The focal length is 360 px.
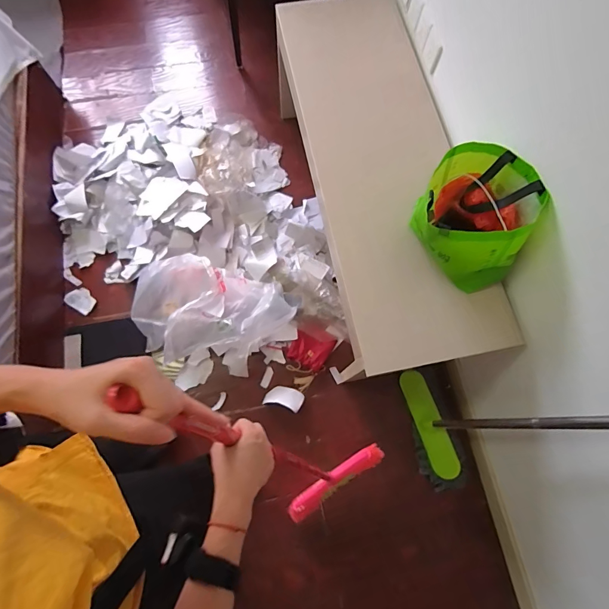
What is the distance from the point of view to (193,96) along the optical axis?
1.710 metres

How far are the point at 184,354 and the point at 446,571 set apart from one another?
1106 mm

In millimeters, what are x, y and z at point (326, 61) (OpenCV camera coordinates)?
(82, -887, 1321)

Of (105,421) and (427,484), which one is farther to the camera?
(427,484)

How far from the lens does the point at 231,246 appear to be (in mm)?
1439

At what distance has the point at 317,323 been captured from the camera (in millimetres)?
1397

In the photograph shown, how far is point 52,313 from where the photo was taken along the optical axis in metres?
1.355

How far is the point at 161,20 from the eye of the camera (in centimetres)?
186.4

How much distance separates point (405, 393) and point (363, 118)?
1.053 m

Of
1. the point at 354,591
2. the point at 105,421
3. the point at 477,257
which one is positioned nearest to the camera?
the point at 105,421

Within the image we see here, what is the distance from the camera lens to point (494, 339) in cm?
89.4

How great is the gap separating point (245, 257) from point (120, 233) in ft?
1.736

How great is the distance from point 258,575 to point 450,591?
0.626 m

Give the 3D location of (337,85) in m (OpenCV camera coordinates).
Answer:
(0.124, -0.822, 1.361)

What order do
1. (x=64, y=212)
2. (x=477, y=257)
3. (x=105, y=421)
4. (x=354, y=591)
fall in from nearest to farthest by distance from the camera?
(x=105, y=421) < (x=477, y=257) < (x=354, y=591) < (x=64, y=212)

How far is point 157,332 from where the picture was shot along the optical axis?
133.6 centimetres

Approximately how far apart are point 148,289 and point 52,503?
1.028 meters

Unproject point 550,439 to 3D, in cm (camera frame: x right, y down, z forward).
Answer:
(61.7, 33.9, 90.8)

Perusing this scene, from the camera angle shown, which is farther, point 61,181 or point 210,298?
point 61,181

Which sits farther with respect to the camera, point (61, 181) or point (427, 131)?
point (61, 181)

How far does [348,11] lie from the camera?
1.187 metres

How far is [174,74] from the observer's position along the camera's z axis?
178.2 cm
